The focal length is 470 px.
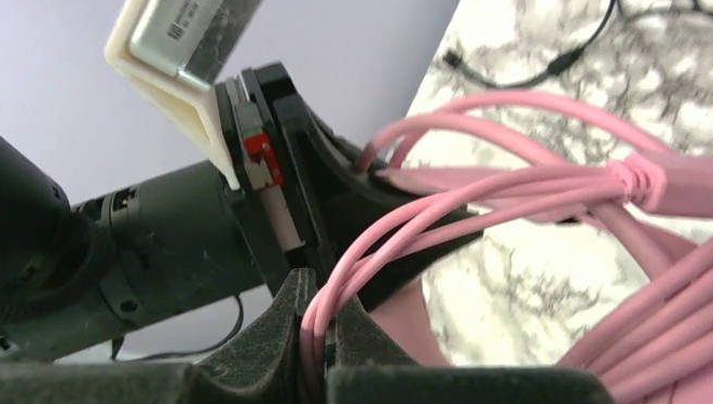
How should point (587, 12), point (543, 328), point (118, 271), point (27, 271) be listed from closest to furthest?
point (27, 271) → point (118, 271) → point (543, 328) → point (587, 12)

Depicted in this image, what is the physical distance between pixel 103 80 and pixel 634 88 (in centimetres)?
58.0

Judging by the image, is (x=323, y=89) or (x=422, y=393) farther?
(x=323, y=89)

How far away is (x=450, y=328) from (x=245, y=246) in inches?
13.96

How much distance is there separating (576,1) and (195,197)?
433mm

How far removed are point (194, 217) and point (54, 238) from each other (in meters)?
0.044

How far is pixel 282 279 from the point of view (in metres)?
0.171

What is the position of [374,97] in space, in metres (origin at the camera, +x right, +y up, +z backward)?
(0.026, 0.154, -0.705)

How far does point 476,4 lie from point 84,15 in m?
0.476

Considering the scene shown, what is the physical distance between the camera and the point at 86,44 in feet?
1.845

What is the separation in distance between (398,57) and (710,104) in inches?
17.09

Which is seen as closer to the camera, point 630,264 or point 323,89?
point 630,264

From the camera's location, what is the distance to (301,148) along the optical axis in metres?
0.155

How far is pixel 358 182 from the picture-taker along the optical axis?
17.2 cm

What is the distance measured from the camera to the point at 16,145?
57.9 centimetres

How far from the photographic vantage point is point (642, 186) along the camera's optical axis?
11.3 centimetres

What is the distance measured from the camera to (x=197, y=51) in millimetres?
124

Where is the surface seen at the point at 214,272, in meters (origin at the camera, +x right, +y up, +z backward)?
(-0.053, -0.026, -0.172)

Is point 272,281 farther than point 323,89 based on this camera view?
No

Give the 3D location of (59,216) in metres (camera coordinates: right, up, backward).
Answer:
(-0.095, -0.005, -0.146)

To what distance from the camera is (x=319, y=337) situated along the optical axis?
0.295 ft

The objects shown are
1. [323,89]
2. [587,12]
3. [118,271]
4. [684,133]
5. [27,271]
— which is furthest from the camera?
[323,89]

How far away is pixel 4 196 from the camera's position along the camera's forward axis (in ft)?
0.394
